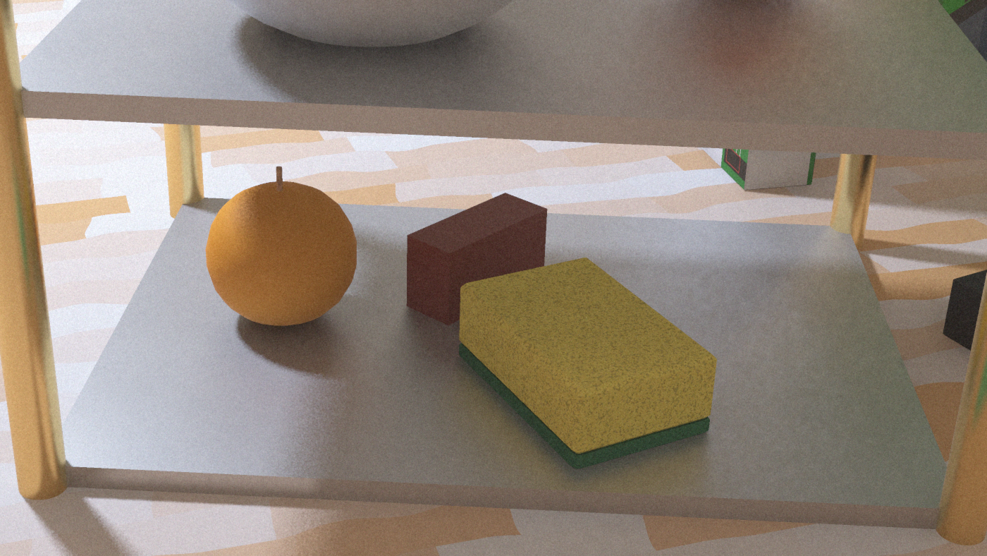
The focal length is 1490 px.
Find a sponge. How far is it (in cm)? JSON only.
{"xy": [586, 361], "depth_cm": 54.8}
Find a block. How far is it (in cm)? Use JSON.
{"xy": [472, 252], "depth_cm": 63.4}
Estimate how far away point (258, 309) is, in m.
0.609
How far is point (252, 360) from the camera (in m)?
0.606
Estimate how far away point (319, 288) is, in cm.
60.8
